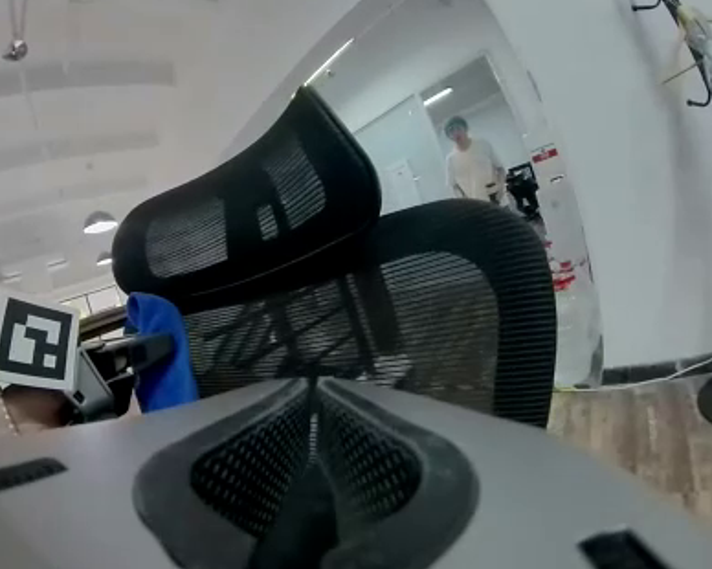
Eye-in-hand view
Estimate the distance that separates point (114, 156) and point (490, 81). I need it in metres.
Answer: 5.33 metres
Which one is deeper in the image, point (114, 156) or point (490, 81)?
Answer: Point (114, 156)
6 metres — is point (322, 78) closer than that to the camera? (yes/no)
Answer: Yes
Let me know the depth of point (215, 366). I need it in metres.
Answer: 0.30 metres
